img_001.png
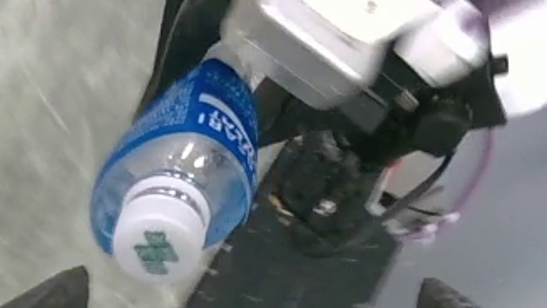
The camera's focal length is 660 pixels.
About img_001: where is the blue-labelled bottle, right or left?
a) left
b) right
a) left
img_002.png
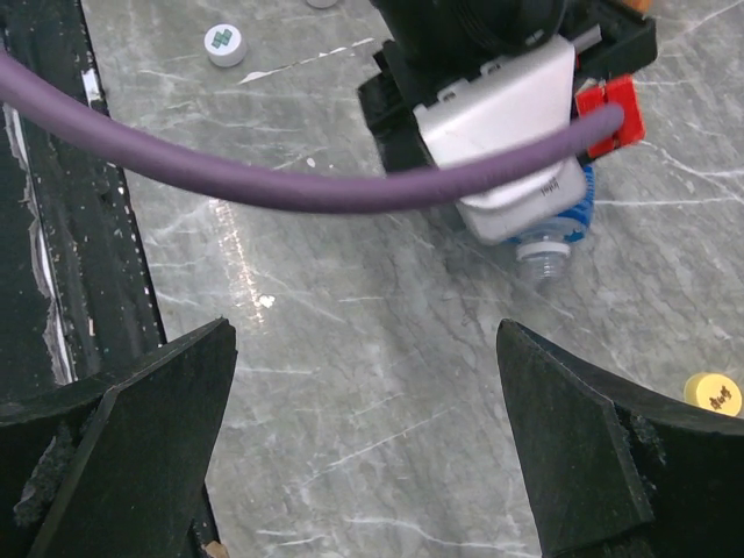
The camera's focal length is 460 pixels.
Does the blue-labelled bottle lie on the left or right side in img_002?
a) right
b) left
a) right
